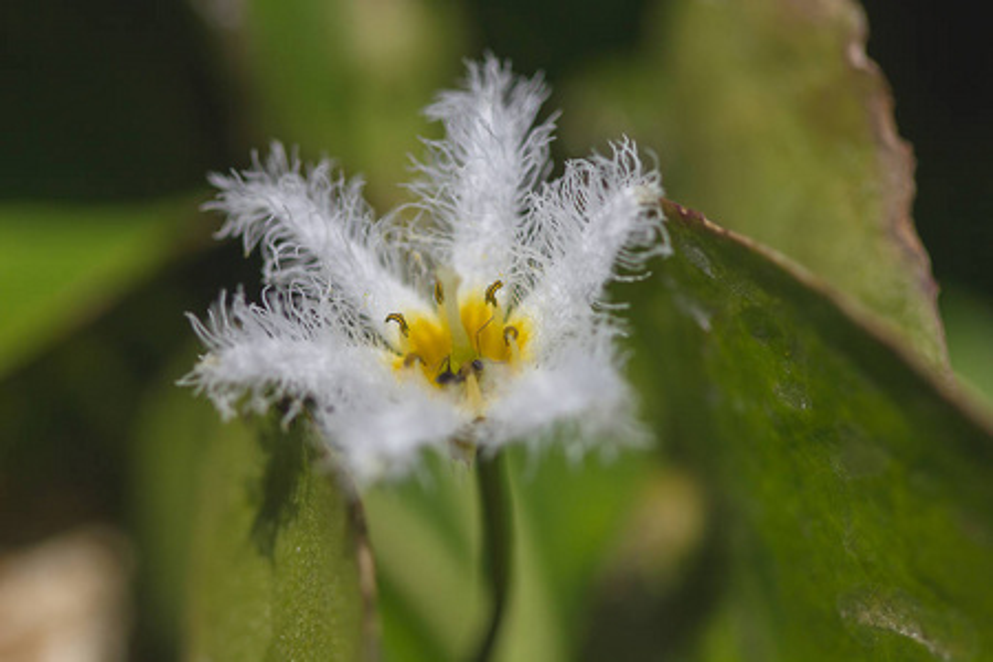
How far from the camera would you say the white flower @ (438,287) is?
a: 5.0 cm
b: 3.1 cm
a
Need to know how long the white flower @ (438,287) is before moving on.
1.5 cm.
